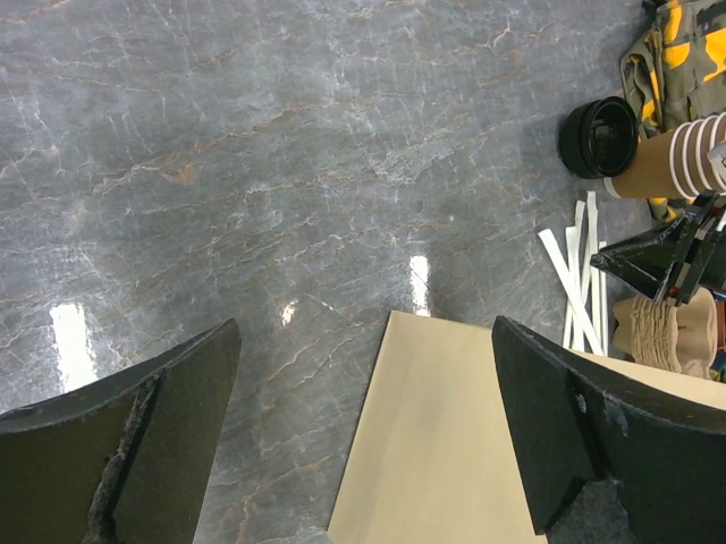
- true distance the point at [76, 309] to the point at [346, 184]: 232 millimeters
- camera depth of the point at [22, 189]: 289 millimeters
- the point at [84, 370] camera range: 307 millimeters
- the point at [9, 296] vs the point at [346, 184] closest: the point at [9, 296]
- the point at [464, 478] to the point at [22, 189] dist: 343 millimeters
